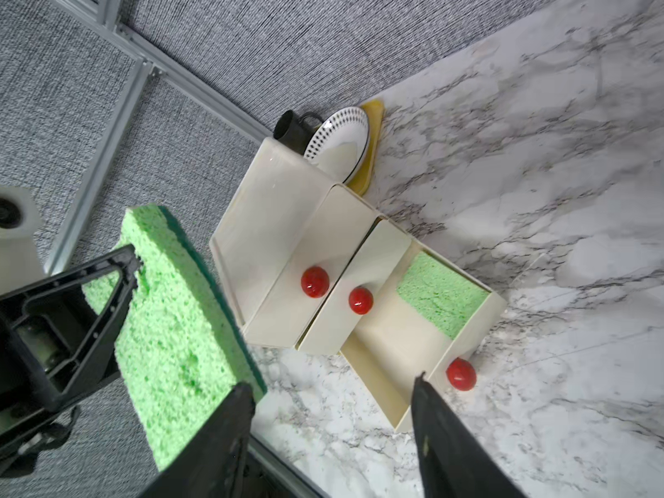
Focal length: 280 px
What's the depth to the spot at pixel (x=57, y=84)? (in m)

0.562 m

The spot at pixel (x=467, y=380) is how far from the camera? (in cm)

30.1 cm

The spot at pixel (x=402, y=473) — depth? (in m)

0.361 m

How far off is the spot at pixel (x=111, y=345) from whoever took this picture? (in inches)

6.3 in

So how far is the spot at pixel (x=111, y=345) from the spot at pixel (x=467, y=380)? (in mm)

314 mm

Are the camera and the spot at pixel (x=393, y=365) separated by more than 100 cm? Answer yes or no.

No

